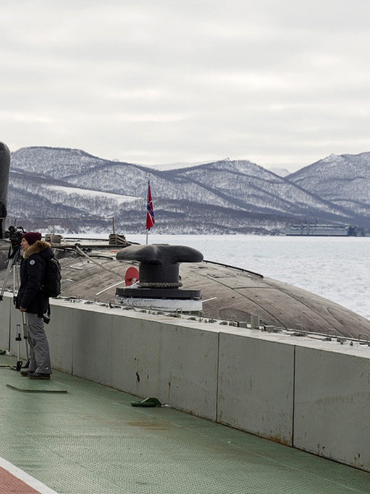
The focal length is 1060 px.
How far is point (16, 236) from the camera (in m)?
14.453
